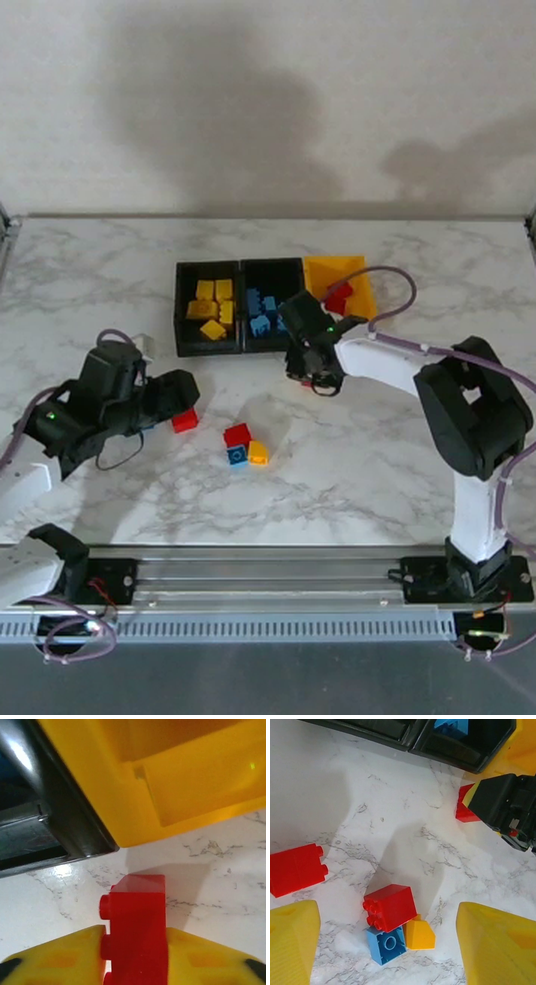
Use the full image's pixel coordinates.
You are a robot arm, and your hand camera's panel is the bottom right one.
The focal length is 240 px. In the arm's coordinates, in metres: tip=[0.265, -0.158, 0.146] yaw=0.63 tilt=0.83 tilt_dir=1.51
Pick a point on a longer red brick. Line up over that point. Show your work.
Longer red brick: at (293, 869)
Where the gripper would land: (311, 887)
Gap right in the image: about -0.014 m
Gap up in the image: about 0.014 m
Image right, in the arm's axes = (cos(yaw), sin(yaw)) = (cos(0.63), sin(0.63)) = (0.808, 0.589)
Image up, in the arm's axes = (-sin(yaw), cos(yaw)) = (-0.589, 0.808)
Move = gap right * image right + gap up * image up = -0.014 * (0.808, 0.589) + 0.014 * (-0.589, 0.808) = (-0.020, 0.003) m
Target = tip + move = (0.265, -0.158) + (-0.020, 0.003) = (0.245, -0.155) m
Distance to move = sqrt((-0.020)^2 + 0.003^2) = 0.02022 m
Already lined up (within 0.02 m)? 0.02022 >= 0.02, so no
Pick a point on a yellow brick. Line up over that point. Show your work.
Yellow brick: at (419, 934)
Where the gripper would land: (311, 887)
Gap right in the image: about 0.111 m
Gap up in the image: about -0.052 m
Image right, in the arm's axes = (cos(yaw), sin(yaw)) = (cos(0.63), sin(0.63)) = (0.808, 0.589)
Image up, in the arm's axes = (-sin(yaw), cos(yaw)) = (-0.589, 0.808)
Move = gap right * image right + gap up * image up = 0.111 * (0.808, 0.589) + (-0.052) * (-0.589, 0.808) = (0.120, 0.023) m
Target = tip + move = (0.265, -0.158) + (0.120, 0.023) = (0.385, -0.135) m
Distance to move = sqrt(0.120^2 + 0.023^2) = 0.122 m
Already lined up (within 0.02 m)? 0.122 >= 0.02, so no
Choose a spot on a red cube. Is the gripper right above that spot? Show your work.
Red cube: at (390, 907)
Where the gripper would land: (311, 887)
Gap right in the image: about 0.073 m
Gap up in the image: about -0.021 m
Image right, in the arm's axes = (cos(yaw), sin(yaw)) = (cos(0.63), sin(0.63)) = (0.808, 0.589)
Image up, in the arm's axes = (-sin(yaw), cos(yaw)) = (-0.589, 0.808)
Move = gap right * image right + gap up * image up = 0.073 * (0.808, 0.589) + (-0.021) * (-0.589, 0.808) = (0.071, 0.026) m
Target = tip + move = (0.265, -0.158) + (0.071, 0.026) = (0.336, -0.132) m
Distance to move = sqrt(0.071^2 + 0.026^2) = 0.076 m
Lined up (within 0.02 m)? 0.076 >= 0.02, so no
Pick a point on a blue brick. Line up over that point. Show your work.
Blue brick: at (386, 944)
Where the gripper would land: (311, 887)
Gap right in the image: about 0.076 m
Gap up in the image: about -0.059 m
Image right, in the arm's axes = (cos(yaw), sin(yaw)) = (cos(0.63), sin(0.63)) = (0.808, 0.589)
Image up, in the arm's axes = (-sin(yaw), cos(yaw)) = (-0.589, 0.808)
Move = gap right * image right + gap up * image up = 0.076 * (0.808, 0.589) + (-0.059) * (-0.589, 0.808) = (0.096, -0.003) m
Target = tip + move = (0.265, -0.158) + (0.096, -0.003) = (0.361, -0.161) m
Distance to move = sqrt(0.096^2 + (-0.003)^2) = 0.096 m
Already lined up (within 0.02 m)? 0.096 >= 0.02, so no
